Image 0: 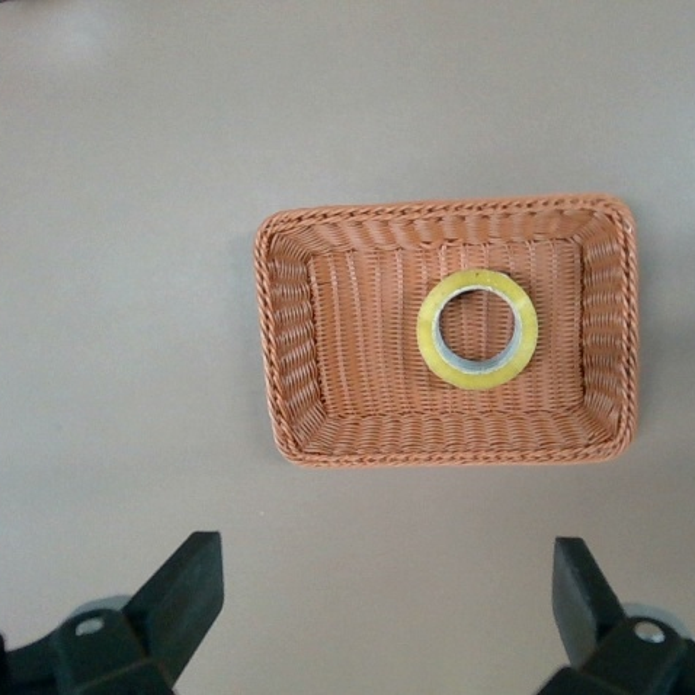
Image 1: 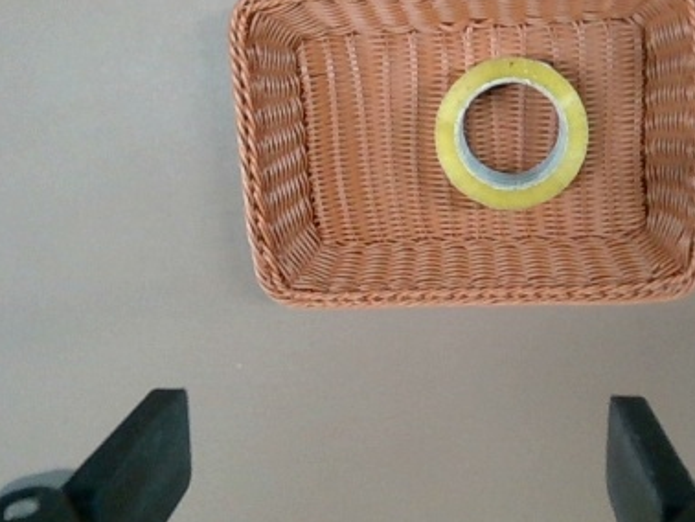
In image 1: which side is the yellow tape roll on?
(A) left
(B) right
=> (B) right
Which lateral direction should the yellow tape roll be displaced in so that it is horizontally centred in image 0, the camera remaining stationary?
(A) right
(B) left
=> (B) left
